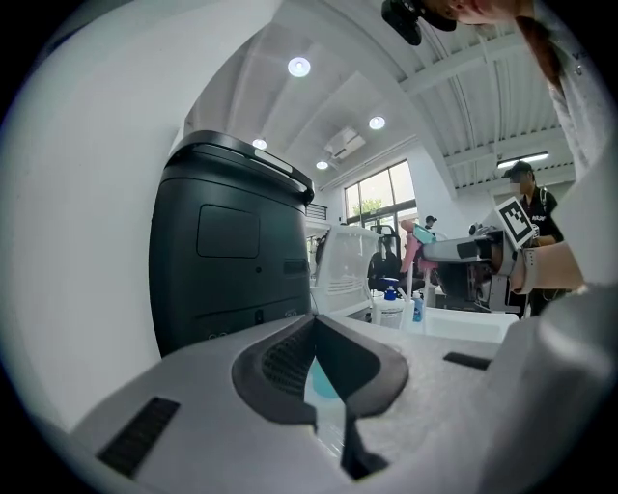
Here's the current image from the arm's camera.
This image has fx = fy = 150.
[INFO] closer: the surface at <420, 160> or the surface at <300, 307>: the surface at <300, 307>
[INFO] the surface at <350, 212> depth: 6539mm
[INFO] camera proximity the surface at <247, 169> vs the surface at <192, 162>: the surface at <192, 162>
[INFO] the surface at <306, 279> depth (from camera): 543mm
